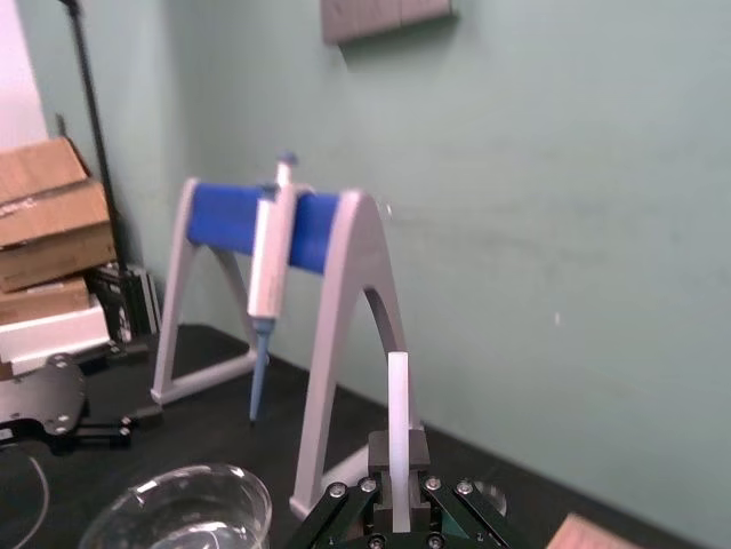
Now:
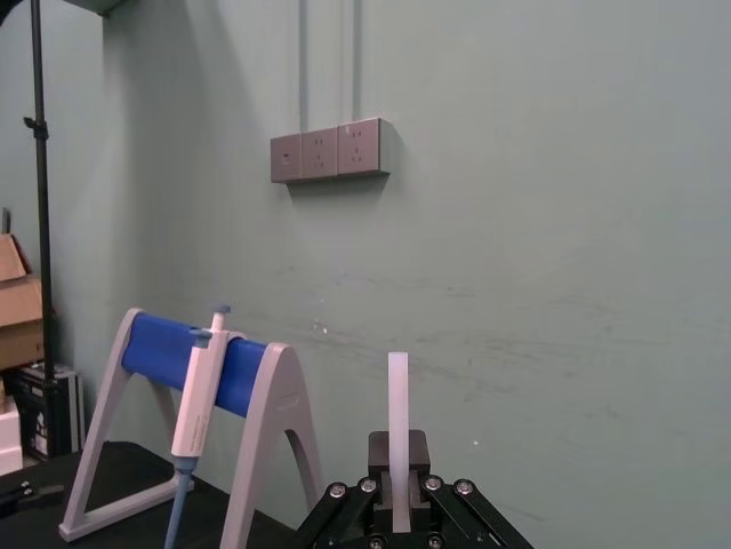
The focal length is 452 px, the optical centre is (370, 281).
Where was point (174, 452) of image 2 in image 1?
[251, 314]
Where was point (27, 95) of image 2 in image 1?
out of view
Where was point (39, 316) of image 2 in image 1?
[105, 217]
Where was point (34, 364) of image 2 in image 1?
[108, 264]
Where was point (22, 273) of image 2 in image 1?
[83, 176]
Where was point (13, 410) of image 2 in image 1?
[97, 305]
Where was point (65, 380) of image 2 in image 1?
[138, 277]
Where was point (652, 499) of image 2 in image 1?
out of view
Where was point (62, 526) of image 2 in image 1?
[153, 391]
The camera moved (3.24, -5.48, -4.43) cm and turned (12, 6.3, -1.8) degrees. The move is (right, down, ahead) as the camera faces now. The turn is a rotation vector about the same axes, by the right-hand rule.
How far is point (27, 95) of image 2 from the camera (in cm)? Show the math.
In image 1: out of view, so can't triangulate
Depth ≈ 168.6 cm
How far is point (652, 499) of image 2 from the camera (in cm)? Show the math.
In image 1: out of view, so can't triangulate
Depth ≈ 56.5 cm
